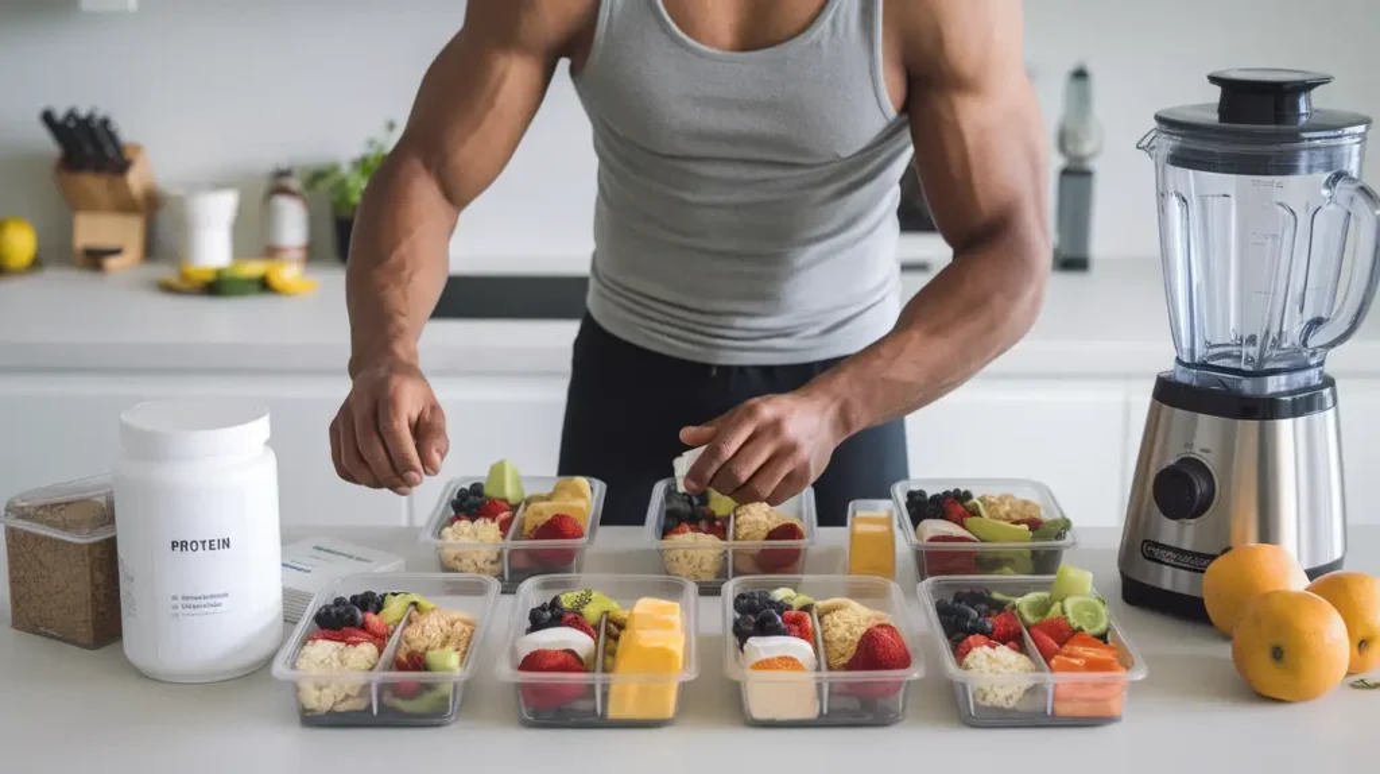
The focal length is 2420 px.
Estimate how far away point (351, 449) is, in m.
1.794
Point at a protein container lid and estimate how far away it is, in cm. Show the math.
Position in the image: (193, 428)
Edge pixels: (120, 430), (268, 425)
Span in pixels = √((268 - 120)² + (430 - 425)²) = 148 px
Physical span ≈ 9.9 cm
Depth = focal length × physical span / span in pixels = 2420 × 9.9 / 148 = 161.9 cm
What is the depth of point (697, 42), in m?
2.055
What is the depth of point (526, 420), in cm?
293.5
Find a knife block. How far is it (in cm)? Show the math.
Position in the image: (111, 213)
Edge pixels: (100, 270), (126, 144)
Span in pixels = √((126 - 100)² + (270 - 144)²) = 129 px
Physical span ≈ 17.5 cm
Depth = focal length × physical span / span in pixels = 2420 × 17.5 / 129 = 328.3 cm
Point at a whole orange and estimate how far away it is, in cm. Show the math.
Position in the image: (1290, 646)
Edge pixels: (1233, 630), (1345, 662)
Span in pixels = √((1345 - 1233)² + (662 - 630)²) = 116 px
Physical span ≈ 7.9 cm
Depth = focal length × physical span / span in pixels = 2420 × 7.9 / 116 = 164.8 cm
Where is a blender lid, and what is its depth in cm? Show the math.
Position in the image: (1263, 109)
Edge pixels: (1158, 112), (1368, 117)
Span in pixels = √((1368 - 1158)² + (117 - 112)²) = 210 px
Physical span ≈ 15.5 cm
Depth = focal length × physical span / span in pixels = 2420 × 15.5 / 210 = 178.6 cm
